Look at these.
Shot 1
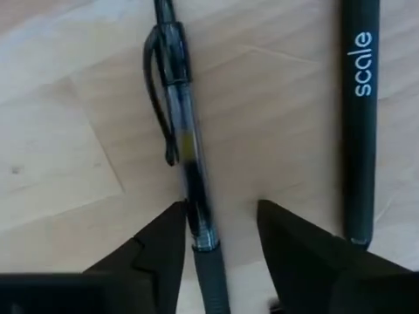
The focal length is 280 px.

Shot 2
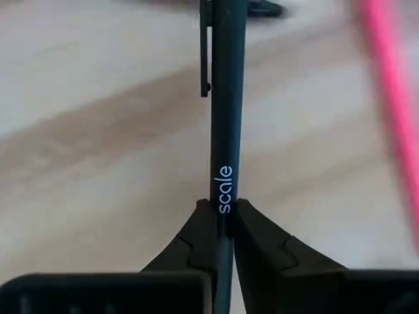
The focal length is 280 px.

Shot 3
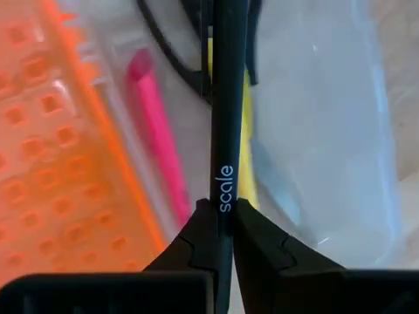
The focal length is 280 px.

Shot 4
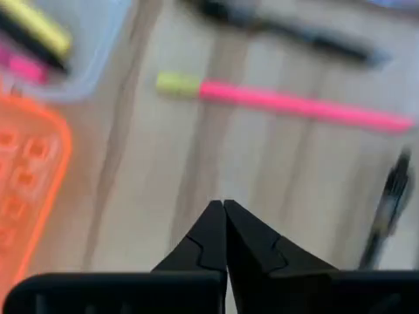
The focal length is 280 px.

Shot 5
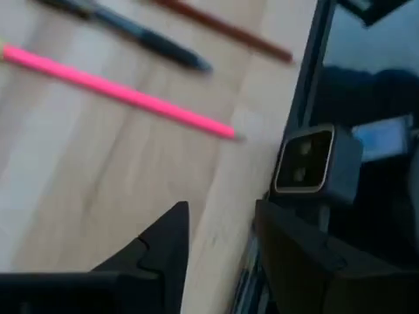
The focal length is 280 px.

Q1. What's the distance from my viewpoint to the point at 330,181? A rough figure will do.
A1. That's 0.15 m.

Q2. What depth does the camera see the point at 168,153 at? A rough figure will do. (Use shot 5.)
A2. Roughly 0.17 m.

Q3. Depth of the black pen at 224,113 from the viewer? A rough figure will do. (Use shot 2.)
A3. Maybe 0.09 m.

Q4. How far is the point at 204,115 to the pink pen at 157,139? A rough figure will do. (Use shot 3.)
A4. Around 0.03 m, point to point.

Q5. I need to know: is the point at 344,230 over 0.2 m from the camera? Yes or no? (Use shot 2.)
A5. No

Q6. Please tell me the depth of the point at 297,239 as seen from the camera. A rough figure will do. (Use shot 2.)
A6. 0.07 m or so.

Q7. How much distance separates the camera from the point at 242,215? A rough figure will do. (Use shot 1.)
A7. About 0.09 m.

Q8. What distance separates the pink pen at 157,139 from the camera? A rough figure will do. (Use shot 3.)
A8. 0.14 m.

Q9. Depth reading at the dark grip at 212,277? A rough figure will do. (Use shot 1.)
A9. Roughly 0.10 m from the viewpoint.

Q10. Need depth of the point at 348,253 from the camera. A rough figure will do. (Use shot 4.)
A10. Maybe 0.19 m.

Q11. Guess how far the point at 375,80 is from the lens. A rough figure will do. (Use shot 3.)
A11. Roughly 0.18 m from the viewpoint.

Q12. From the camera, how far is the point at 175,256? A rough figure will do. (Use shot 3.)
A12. It's 0.06 m away.

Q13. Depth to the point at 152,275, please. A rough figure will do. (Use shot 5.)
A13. 0.05 m, roughly.

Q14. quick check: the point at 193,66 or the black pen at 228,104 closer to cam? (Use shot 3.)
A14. the black pen at 228,104

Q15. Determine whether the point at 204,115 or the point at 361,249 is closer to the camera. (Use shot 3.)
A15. The point at 204,115.

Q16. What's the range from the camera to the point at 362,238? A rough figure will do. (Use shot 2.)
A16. I'd say 0.14 m.

